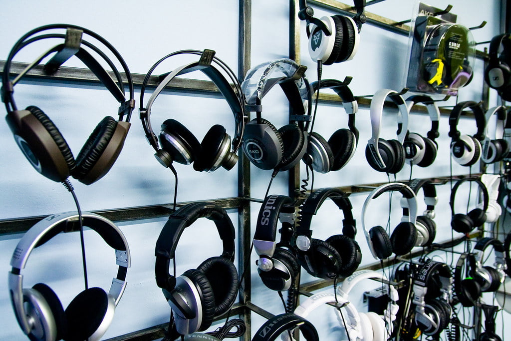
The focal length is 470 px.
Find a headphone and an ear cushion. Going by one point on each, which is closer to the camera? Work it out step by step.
Headphone: pixel (201, 280), depth: about 75.7 cm
Ear cushion: pixel (54, 135), depth: about 65.4 cm
Comparison: 65.4 < 75.7
Answer: ear cushion
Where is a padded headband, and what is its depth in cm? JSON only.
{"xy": [458, 114], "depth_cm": 126.7}
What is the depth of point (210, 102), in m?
0.994
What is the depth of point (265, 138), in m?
0.842
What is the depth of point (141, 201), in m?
0.918
